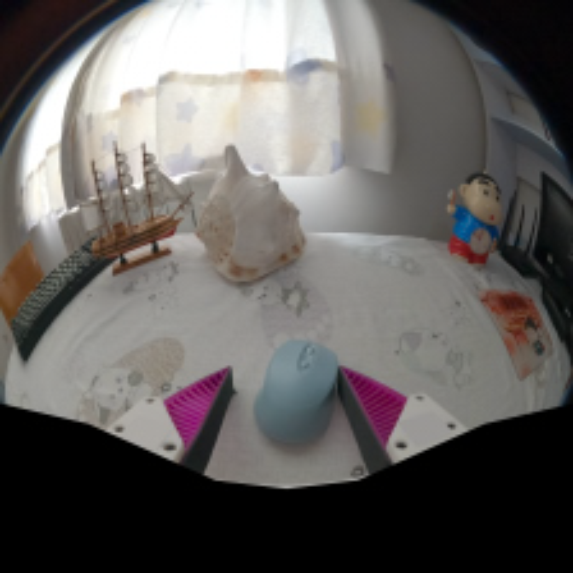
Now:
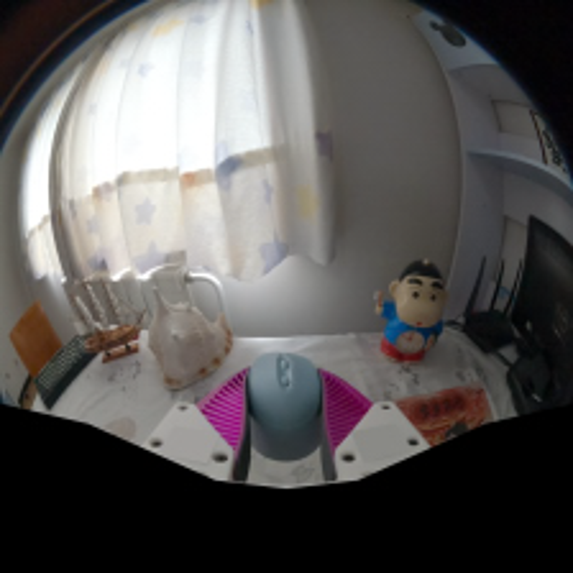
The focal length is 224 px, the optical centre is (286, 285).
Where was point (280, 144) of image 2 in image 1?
[343, 68]
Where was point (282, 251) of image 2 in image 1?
[342, 159]
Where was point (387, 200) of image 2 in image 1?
[432, 133]
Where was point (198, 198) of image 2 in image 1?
[262, 92]
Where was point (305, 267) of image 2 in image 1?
[360, 179]
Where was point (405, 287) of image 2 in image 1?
[475, 187]
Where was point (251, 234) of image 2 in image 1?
[325, 126]
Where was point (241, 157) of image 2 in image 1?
[320, 61]
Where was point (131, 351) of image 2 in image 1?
[160, 254]
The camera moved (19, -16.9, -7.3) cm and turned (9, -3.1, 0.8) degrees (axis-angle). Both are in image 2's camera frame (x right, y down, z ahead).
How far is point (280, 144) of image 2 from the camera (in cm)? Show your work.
Same point in image 1: (343, 68)
Lens distortion: too large to triangulate
Depth ≈ 52.2 cm
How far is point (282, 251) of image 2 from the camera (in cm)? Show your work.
Same point in image 1: (342, 159)
Lens distortion: too large to triangulate
Depth ≈ 64.2 cm
